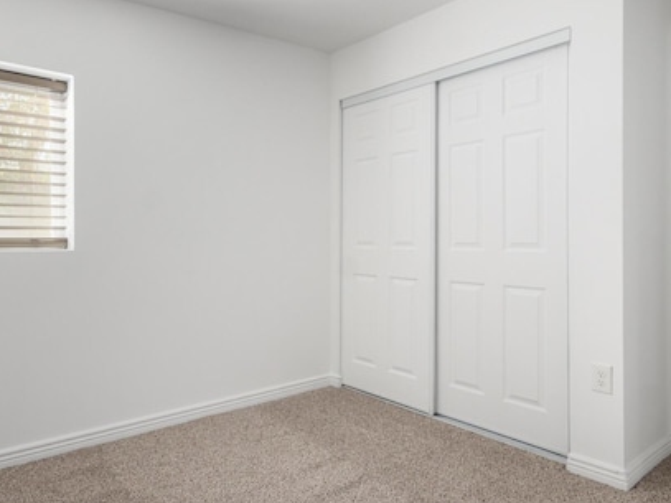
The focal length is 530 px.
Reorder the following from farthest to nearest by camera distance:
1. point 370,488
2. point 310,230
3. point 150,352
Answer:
point 310,230, point 150,352, point 370,488

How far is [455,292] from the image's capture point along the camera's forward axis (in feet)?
10.0

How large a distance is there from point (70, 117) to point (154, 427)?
1715mm

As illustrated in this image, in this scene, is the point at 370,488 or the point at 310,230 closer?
the point at 370,488

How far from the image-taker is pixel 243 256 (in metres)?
3.25

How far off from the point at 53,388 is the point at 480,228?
2348 millimetres

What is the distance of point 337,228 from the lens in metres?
3.70

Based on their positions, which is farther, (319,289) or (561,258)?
(319,289)

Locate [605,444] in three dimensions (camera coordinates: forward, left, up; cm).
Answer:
(240, -115, -82)

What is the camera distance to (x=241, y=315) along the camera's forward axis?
3.25 meters

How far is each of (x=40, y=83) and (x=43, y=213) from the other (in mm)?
653

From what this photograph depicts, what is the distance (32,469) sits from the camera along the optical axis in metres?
2.35

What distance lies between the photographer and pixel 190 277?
3.01 meters

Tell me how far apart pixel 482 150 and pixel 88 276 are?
217 cm

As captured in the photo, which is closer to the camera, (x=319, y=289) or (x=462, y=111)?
(x=462, y=111)

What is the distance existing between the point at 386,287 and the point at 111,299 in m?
1.66

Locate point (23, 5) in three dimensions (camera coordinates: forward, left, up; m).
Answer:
(2.37, 1.49, 1.17)

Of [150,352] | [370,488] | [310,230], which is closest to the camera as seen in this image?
[370,488]

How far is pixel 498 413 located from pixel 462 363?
0.31 m

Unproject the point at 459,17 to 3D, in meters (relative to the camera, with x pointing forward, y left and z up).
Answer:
(2.91, -0.66, 1.27)

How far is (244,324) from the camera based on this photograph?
10.7 ft

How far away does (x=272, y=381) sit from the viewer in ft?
11.2

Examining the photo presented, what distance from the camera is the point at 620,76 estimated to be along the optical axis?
2.33 m
